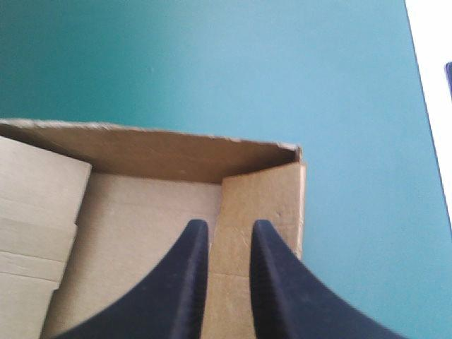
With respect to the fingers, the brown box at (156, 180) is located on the left.
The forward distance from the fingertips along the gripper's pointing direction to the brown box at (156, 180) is 10in.
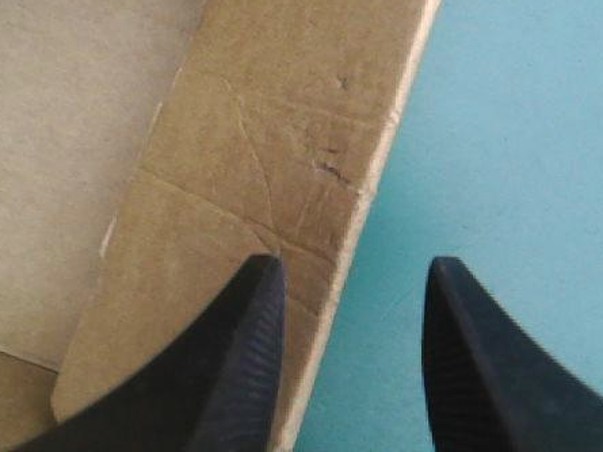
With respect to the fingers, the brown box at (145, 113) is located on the left.
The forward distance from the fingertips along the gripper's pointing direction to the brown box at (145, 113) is 6in.
